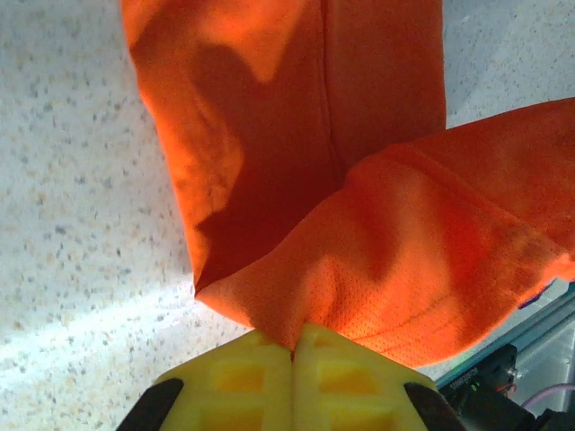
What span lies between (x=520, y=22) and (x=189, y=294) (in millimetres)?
366

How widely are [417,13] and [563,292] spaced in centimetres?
48.0

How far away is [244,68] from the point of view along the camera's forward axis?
19.2 cm

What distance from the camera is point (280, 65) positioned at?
20.3 centimetres

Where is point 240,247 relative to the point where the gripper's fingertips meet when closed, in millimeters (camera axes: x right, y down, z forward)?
(-28, -16, 108)

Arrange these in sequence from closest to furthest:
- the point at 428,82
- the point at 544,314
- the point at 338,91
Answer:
the point at 338,91 < the point at 428,82 < the point at 544,314

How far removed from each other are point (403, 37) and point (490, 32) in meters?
0.12

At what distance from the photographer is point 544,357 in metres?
0.52

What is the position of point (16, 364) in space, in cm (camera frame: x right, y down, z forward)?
(-13.7, 7.5, 17.5)

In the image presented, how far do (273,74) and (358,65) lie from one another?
6.2 cm

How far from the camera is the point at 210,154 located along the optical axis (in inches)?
7.45

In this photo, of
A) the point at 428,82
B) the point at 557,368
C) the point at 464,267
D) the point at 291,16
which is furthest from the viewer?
the point at 557,368

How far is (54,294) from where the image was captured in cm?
17.6

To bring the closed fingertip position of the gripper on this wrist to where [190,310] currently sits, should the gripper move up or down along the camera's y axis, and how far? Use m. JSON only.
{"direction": "down", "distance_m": 0.025}

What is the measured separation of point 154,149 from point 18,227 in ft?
0.24

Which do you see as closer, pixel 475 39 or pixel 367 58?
pixel 367 58

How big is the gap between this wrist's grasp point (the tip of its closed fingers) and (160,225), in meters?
0.13

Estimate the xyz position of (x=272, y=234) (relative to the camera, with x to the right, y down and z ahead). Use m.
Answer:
(-0.009, 0.012, 0.208)

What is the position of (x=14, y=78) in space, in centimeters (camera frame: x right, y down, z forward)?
(-11.8, -5.9, 15.0)

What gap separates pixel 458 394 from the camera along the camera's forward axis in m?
0.39

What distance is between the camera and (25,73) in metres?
0.15

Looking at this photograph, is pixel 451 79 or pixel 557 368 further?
pixel 557 368

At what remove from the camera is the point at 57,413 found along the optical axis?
0.622 ft

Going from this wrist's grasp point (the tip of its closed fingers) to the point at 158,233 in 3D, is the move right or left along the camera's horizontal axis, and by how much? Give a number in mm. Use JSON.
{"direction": "left", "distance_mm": 73}

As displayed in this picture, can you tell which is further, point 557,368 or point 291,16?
point 557,368

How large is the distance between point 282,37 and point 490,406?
1.382ft

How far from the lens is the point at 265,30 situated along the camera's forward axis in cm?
19.3
